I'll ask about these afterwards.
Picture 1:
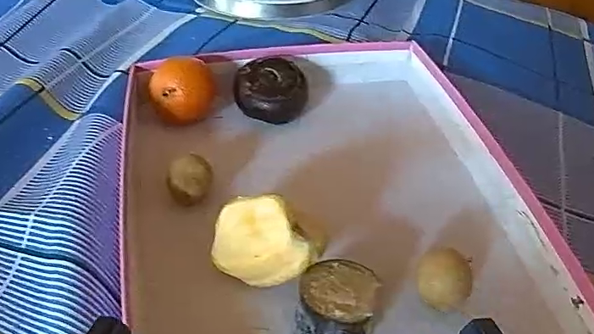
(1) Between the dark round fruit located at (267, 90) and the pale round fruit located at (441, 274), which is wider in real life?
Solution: dark round fruit
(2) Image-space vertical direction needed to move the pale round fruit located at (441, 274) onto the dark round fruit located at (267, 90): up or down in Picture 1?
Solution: up
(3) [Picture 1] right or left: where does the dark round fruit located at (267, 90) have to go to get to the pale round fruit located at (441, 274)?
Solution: right
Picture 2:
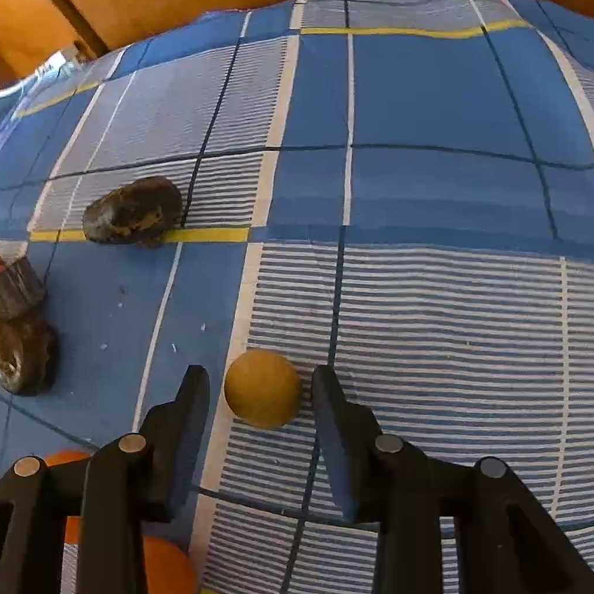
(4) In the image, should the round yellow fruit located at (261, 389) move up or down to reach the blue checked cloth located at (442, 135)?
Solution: up
